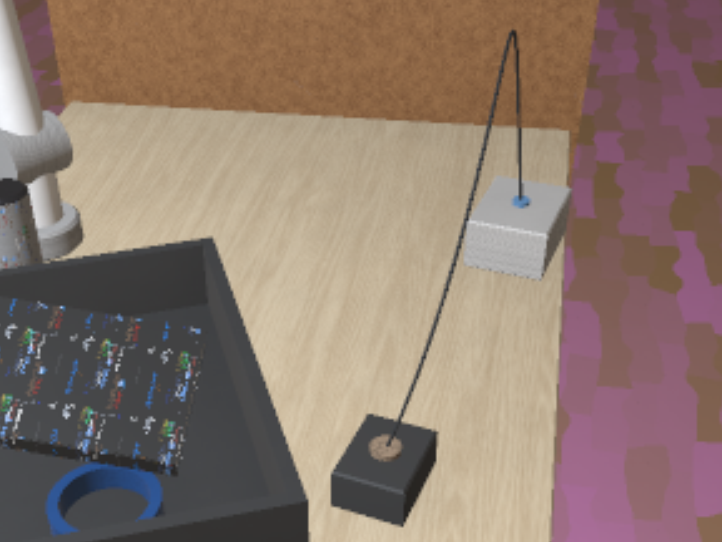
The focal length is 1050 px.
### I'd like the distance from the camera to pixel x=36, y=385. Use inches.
34.3 inches

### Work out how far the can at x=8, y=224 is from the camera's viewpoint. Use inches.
41.2 inches

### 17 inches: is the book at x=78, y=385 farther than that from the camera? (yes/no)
yes

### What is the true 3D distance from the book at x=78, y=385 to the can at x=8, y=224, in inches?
9.9 inches

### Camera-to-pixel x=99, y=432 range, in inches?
33.5 inches

